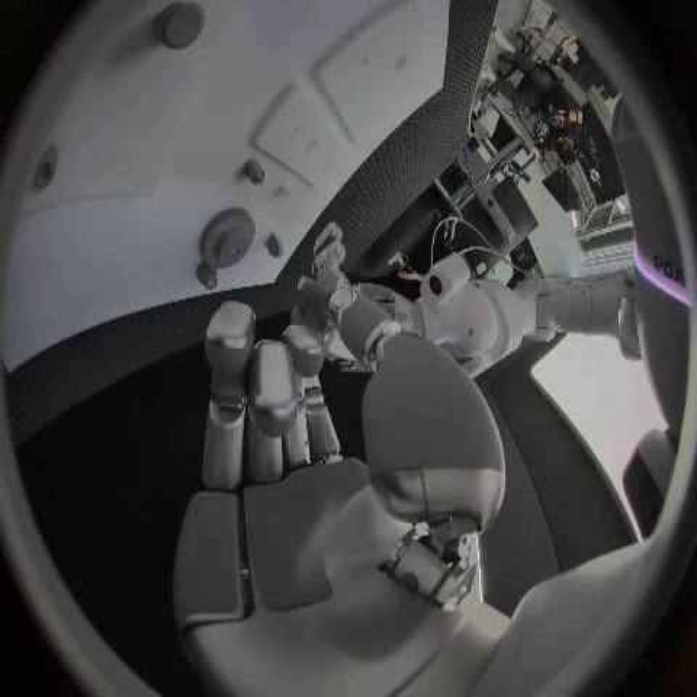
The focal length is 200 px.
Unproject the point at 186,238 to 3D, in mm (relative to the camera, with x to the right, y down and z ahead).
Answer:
(-143, -80, 135)

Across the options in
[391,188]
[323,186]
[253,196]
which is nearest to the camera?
[253,196]

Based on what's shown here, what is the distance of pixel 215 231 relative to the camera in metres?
0.15

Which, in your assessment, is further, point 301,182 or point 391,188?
point 391,188

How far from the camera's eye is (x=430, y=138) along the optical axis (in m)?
0.28

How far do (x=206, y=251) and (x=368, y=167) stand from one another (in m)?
0.25

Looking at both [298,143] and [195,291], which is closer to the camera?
[298,143]

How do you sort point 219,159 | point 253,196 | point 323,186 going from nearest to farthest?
point 219,159 < point 253,196 < point 323,186

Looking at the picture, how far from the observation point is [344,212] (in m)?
0.33

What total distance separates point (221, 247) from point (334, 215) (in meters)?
0.22

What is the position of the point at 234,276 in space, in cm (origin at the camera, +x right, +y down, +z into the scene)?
(-15.1, -8.0, 24.3)

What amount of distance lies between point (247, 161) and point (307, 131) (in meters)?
0.06

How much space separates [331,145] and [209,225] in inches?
5.62

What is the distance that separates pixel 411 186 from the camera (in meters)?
0.43

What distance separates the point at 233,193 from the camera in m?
0.14

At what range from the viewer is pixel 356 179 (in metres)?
0.27

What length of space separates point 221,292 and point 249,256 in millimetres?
61

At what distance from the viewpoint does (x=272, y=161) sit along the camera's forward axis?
0.14 metres

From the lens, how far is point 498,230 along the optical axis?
876 mm

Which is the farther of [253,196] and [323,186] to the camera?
[323,186]

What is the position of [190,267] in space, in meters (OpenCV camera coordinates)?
(-0.161, -0.068, 0.165)

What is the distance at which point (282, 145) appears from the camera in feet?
0.43

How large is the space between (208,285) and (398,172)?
375mm
